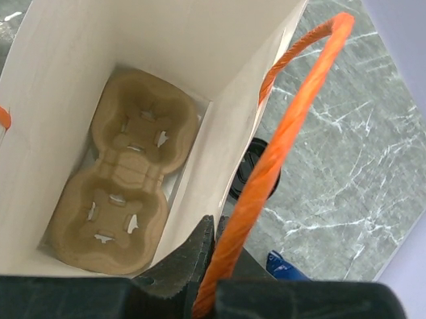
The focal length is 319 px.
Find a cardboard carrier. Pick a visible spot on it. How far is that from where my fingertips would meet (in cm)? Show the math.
Where the fingertips would meet: pixel (216, 222), depth ≈ 14.9 cm
Cardboard carrier: pixel (129, 170), depth ≈ 30.2 cm
Forward = object depth − fingertip depth = 30.2 − 14.9 = 15.3 cm
Right of the fingertips ≈ -8.8 cm
Down from the fingertips ≈ -3.1 cm
Straight-line distance = √(forward² + right² + down²) = √(15.3² + (-8.8)² + (-3.1)²) = 17.9 cm
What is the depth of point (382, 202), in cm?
56.4
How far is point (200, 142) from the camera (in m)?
0.326
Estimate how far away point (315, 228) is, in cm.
49.7
